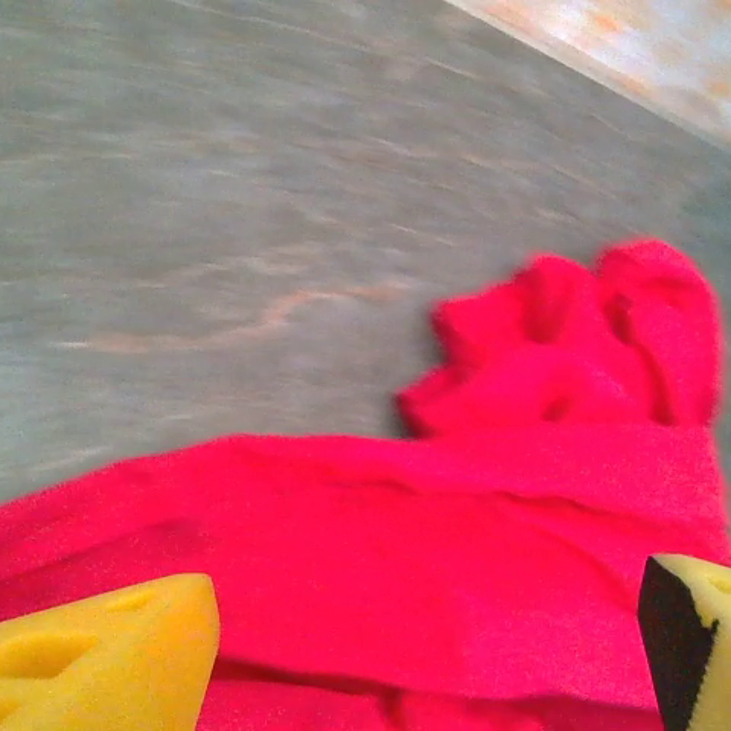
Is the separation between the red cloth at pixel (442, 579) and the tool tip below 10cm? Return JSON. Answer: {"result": false}
